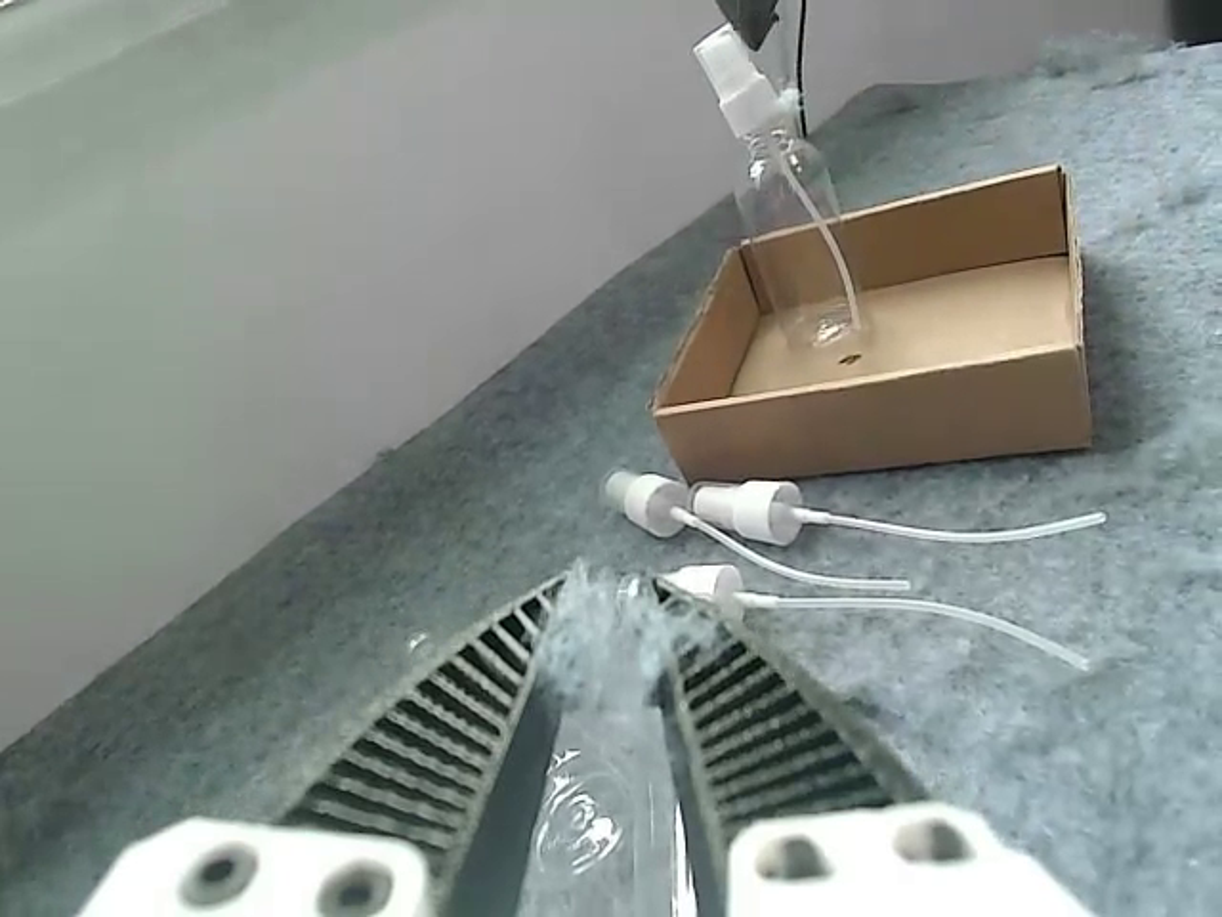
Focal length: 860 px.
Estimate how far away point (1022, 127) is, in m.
0.52
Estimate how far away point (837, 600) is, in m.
0.29
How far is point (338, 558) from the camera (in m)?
0.45
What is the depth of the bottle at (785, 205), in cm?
38.6
